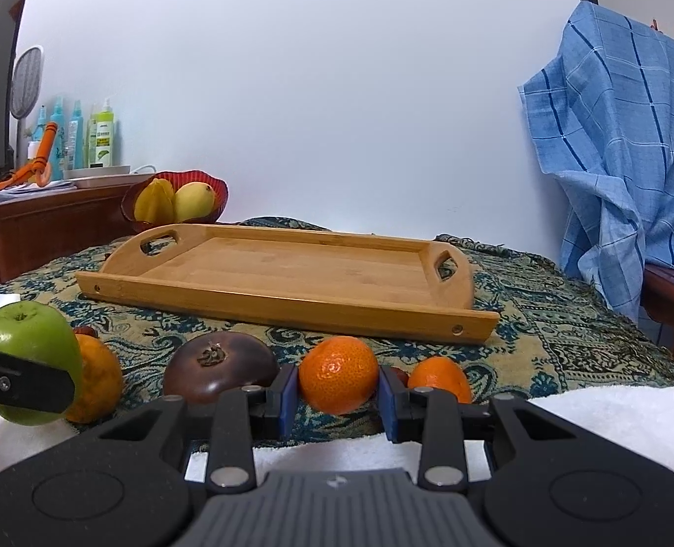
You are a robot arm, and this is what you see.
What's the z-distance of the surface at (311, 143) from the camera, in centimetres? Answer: 81.4
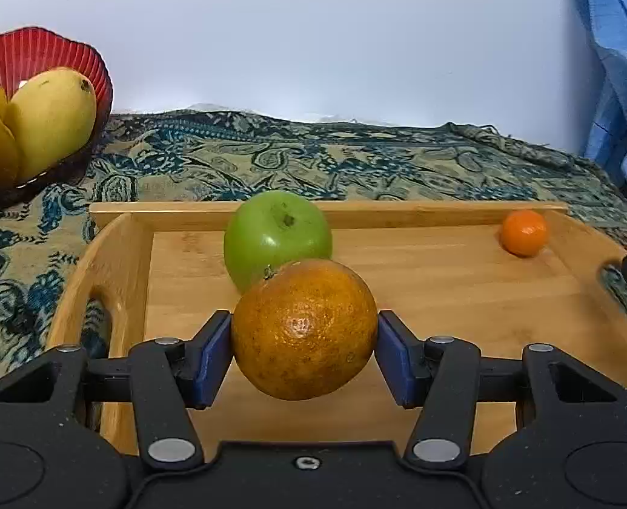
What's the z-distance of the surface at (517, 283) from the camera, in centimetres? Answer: 29.2
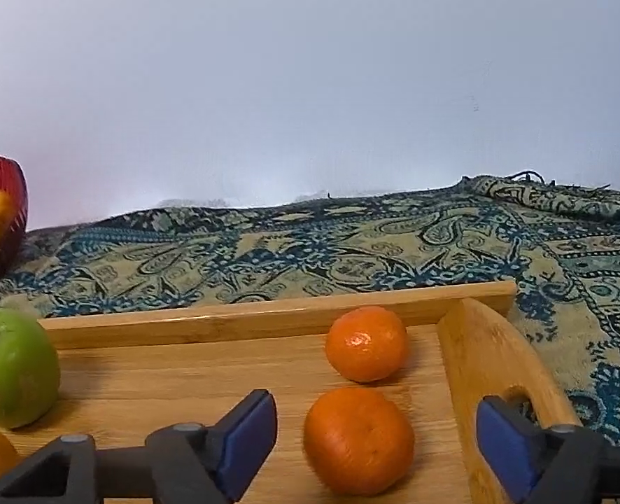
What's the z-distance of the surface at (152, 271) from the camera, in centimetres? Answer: 40.2
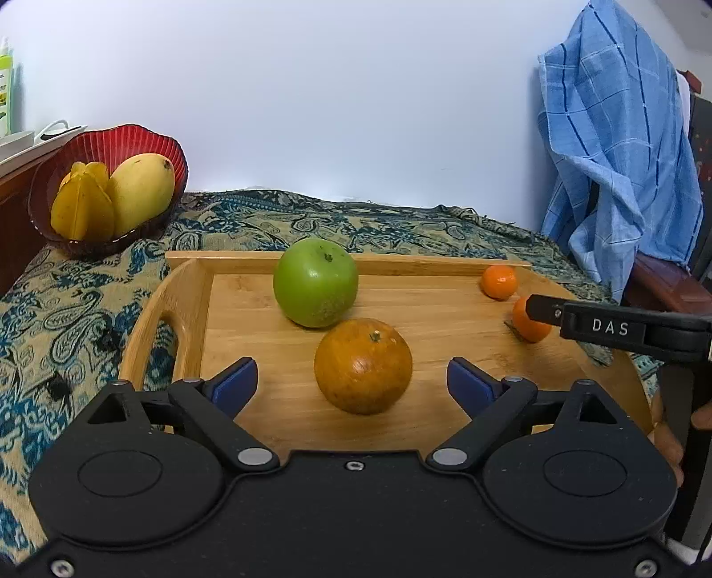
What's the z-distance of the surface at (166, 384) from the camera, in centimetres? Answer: 17.4
